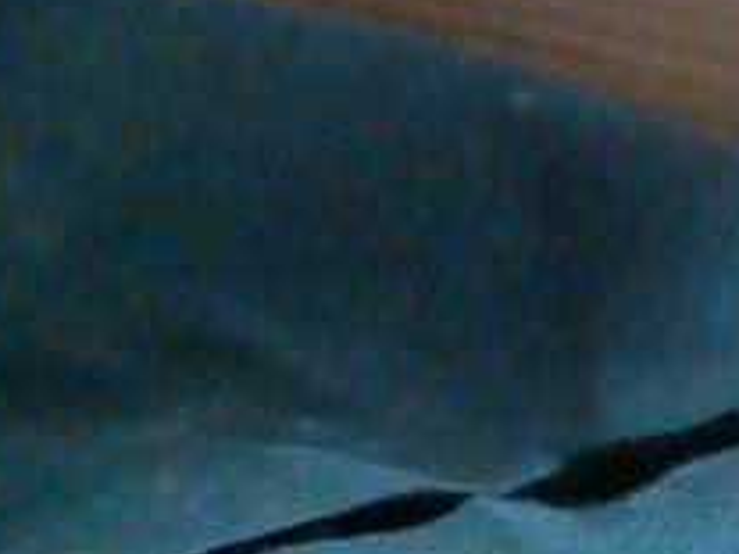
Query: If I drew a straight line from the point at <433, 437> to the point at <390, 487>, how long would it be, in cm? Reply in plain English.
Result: The Euclidean distance from the point at <433, 437> to the point at <390, 487> measures 0.7 centimetres.
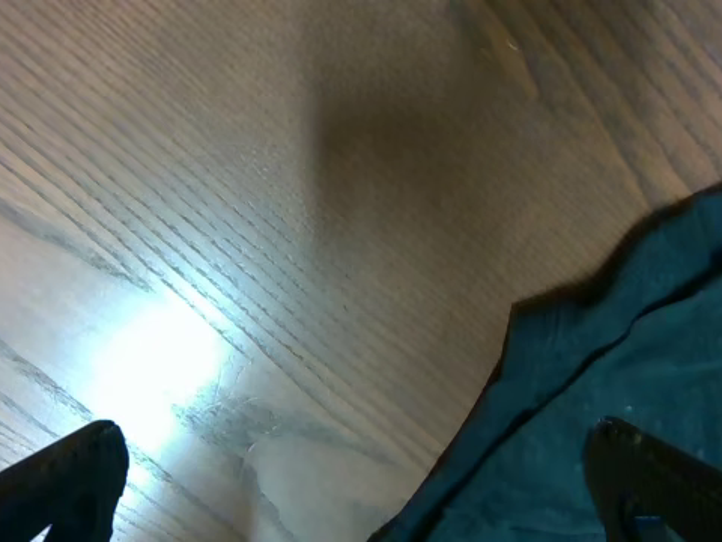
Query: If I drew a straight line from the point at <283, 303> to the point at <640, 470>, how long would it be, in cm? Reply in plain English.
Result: The Euclidean distance from the point at <283, 303> to the point at <640, 470> measures 17.5 centimetres.
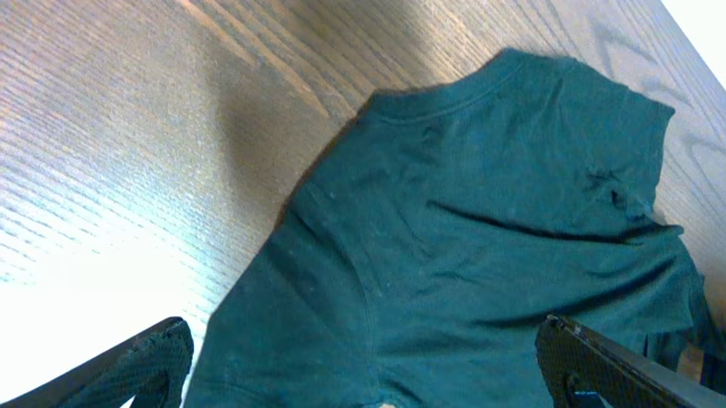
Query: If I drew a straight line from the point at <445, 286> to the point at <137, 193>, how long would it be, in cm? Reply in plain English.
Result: The Euclidean distance from the point at <445, 286> to the point at <137, 193> measures 24.5 centimetres.
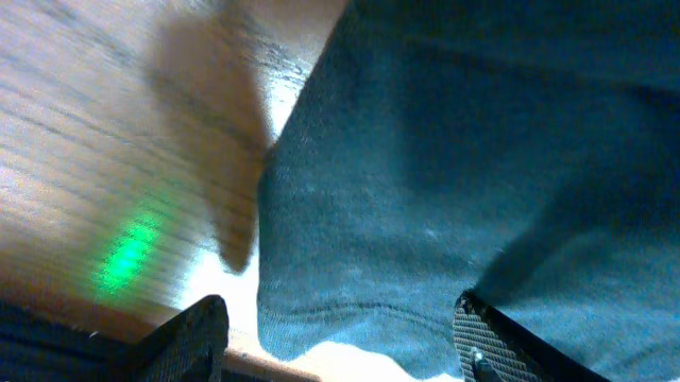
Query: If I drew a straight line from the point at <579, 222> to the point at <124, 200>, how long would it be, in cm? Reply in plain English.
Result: The Euclidean distance from the point at <579, 222> to the point at <124, 200> measures 10.0 centimetres.
